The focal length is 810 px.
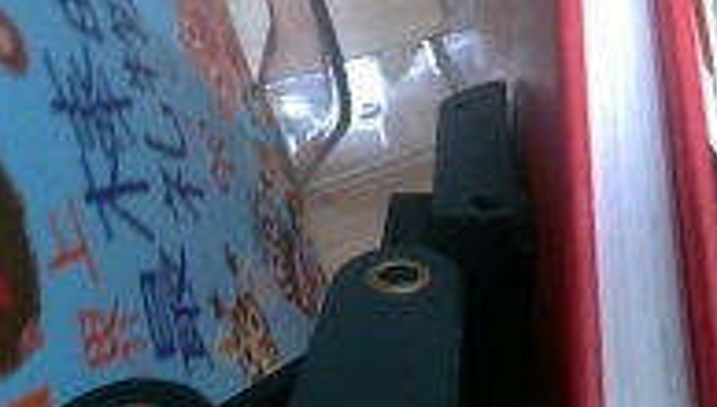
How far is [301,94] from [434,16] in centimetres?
7.2

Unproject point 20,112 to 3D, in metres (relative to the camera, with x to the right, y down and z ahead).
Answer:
(-0.056, -0.016, 0.143)

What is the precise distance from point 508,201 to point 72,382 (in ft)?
0.26

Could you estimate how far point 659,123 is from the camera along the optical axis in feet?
0.24

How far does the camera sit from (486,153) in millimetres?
97

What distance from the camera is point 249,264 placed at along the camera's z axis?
236mm

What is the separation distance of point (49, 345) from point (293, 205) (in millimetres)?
187

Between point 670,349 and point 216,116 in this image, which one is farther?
point 216,116

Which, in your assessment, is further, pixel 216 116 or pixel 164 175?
pixel 216 116

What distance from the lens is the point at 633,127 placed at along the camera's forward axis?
0.07 metres

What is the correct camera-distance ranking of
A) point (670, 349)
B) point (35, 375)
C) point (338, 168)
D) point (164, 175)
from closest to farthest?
point (670, 349)
point (35, 375)
point (164, 175)
point (338, 168)

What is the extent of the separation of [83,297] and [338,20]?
0.23m

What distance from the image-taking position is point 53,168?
0.484 ft

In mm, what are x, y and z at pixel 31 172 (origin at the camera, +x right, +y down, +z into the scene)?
(-53, -6, 140)

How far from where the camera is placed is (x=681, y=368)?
0.07 meters

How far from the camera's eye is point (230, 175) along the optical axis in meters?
0.25

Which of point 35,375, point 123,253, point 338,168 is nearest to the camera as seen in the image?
point 35,375

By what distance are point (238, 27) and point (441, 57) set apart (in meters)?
0.09

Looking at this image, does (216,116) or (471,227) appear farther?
(216,116)

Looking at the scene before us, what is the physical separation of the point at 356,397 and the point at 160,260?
12.3 centimetres

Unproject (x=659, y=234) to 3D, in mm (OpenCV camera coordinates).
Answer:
(27, 3, 70)

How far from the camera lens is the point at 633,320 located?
6.7cm

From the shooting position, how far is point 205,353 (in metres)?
0.18
